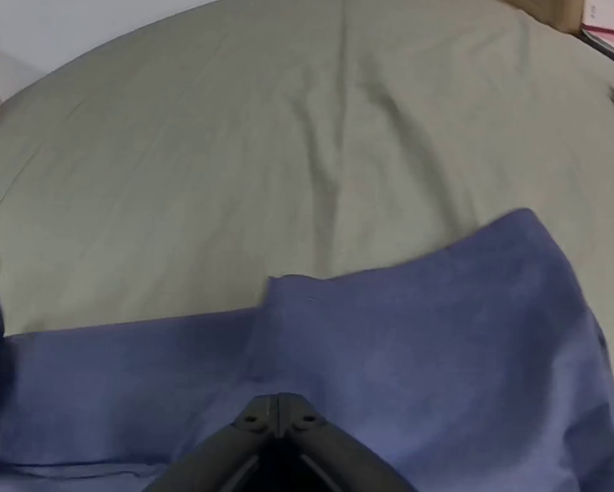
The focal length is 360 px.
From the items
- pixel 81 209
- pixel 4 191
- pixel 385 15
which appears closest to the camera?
pixel 81 209

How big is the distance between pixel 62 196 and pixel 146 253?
19.1 cm

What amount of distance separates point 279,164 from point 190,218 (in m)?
0.089

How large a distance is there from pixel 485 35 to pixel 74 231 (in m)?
0.589

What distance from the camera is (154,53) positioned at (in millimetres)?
614

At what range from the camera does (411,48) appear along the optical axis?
0.414 metres

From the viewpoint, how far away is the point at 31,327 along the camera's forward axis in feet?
0.792

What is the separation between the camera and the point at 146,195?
31.5cm

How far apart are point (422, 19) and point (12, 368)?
0.685 meters

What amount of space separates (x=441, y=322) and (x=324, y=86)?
304 millimetres

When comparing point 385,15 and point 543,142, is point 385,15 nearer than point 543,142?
No

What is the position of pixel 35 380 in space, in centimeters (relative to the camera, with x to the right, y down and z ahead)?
(-20.2, 10.1, 20.2)

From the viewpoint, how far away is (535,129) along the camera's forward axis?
11.17 inches

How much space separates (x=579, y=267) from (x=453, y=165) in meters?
0.124

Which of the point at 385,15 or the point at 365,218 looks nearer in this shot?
the point at 365,218

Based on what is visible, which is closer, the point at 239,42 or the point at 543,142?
the point at 543,142

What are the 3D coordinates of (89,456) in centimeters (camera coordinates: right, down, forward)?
(-13.3, 13.2, 16.9)

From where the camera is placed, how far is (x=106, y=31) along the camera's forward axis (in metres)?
0.849

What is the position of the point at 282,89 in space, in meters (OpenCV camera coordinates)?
(-0.026, -0.182, 0.389)

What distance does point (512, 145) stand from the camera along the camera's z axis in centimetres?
27.4

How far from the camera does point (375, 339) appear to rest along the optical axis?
0.548 feet

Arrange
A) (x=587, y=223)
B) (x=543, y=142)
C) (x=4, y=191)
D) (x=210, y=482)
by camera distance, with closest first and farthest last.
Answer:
(x=210, y=482), (x=587, y=223), (x=543, y=142), (x=4, y=191)

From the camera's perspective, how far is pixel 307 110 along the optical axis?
0.350 m
